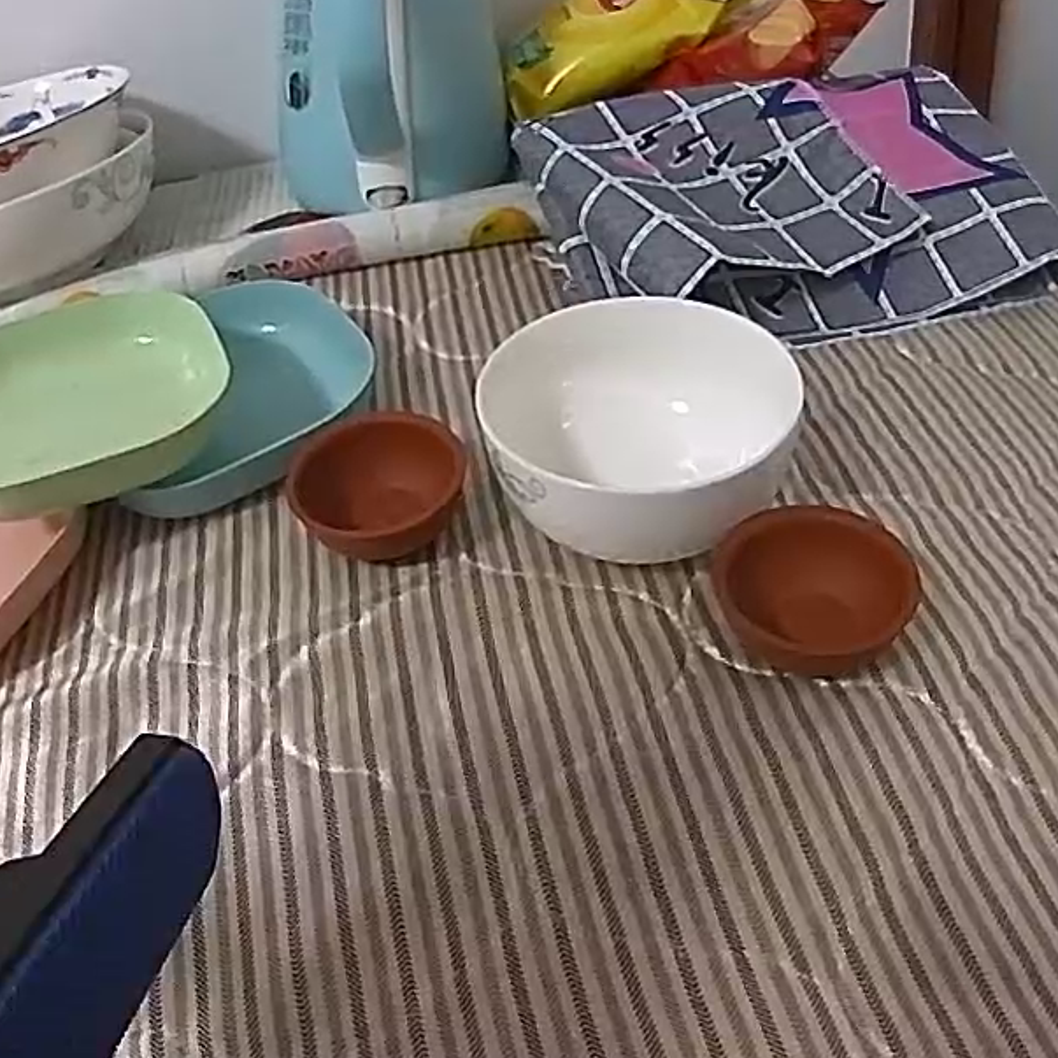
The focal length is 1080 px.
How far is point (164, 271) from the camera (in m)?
0.551
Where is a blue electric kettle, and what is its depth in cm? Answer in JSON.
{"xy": [390, 62], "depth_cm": 52.1}
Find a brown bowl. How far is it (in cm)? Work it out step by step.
Pixel: (818, 592)
Edges: (714, 590), (920, 590)
Apparent size = 920 − 714 = 206 px
Real size ≈ 7.2 cm
Distance = focal length × real size / apparent size = 1080 × 7.2 / 206 = 37.7 cm
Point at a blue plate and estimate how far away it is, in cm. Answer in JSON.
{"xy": [302, 362], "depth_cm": 50.3}
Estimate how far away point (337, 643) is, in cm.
37.6
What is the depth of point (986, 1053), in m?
0.262
